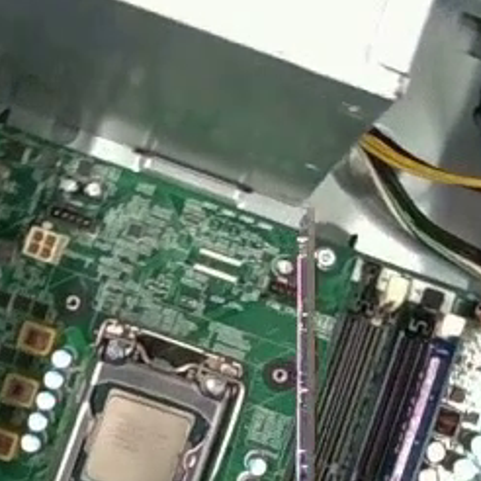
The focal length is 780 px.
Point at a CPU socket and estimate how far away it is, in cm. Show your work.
Location: (161, 397)
Opposite edges: (77, 421), (207, 462)
Span in pixels = √((207 - 77)² + (462 - 421)²) = 136 px
True span ≈ 4.6 cm
Distance = focal length · true span / span in pixels = 780 · 4.6 / 136 = 26.4 cm
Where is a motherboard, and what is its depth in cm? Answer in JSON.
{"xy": [26, 456], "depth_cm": 26.3}
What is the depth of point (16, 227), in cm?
26.6
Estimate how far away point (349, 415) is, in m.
0.264
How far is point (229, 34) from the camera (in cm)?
12.9
